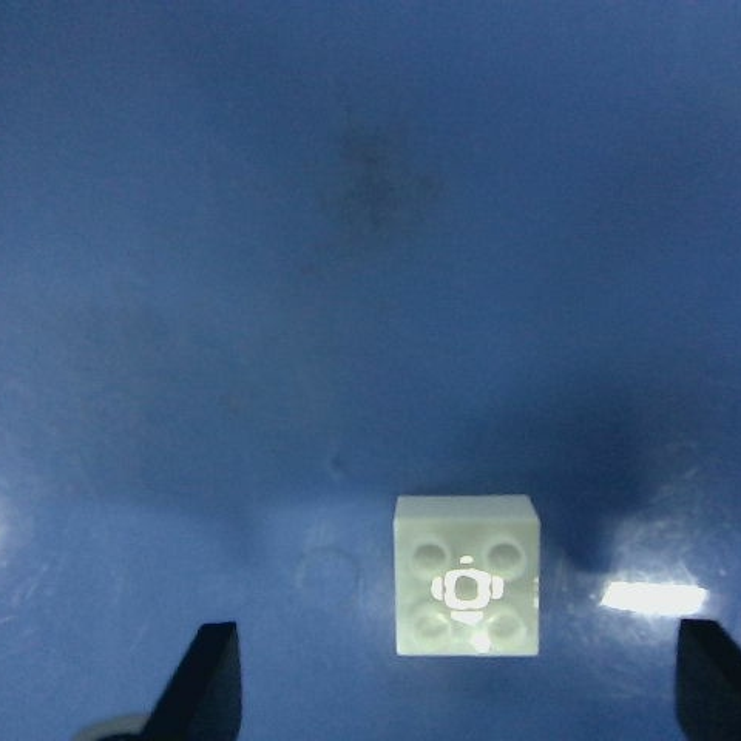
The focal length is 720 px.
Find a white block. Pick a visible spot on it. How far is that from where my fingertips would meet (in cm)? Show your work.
Where the fingertips would meet: at (460, 630), depth: about 16.0 cm
White block: at (465, 548), depth: about 15.4 cm
Ahead = object depth - fingertip depth = 15.4 - 16.0 = -0.6 cm
Right of the fingertips: about 0.0 cm
Down from the fingertips: about -2.0 cm
Total distance = sqrt(ahead^2 + right^2 + down^2) = sqrt((-0.6)^2 + 0.0^2 + (-2.0)^2) = 2.1 cm
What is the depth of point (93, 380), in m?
0.175
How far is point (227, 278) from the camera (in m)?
0.170
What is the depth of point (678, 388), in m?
0.169
